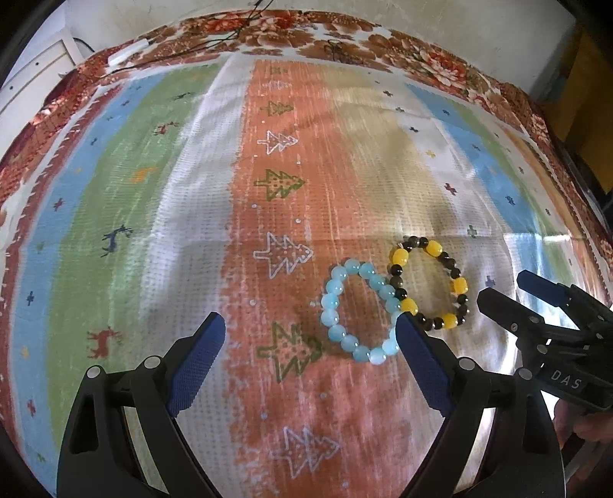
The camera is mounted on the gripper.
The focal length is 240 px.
Q1. I need the actual distance from point (281, 135) to point (182, 208), not the on-screen one.
(a) 32.7 cm (b) 20.5 cm (c) 52.2 cm (d) 12.8 cm
A1. d

Q2. Can you see whether point (471, 335) or point (281, 135) is farther from the camera?
(a) point (281, 135) (b) point (471, 335)
A2. a

Q3. I need to know which of point (375, 127) and point (182, 208) is farther from the camera.
(a) point (182, 208) (b) point (375, 127)
A3. b

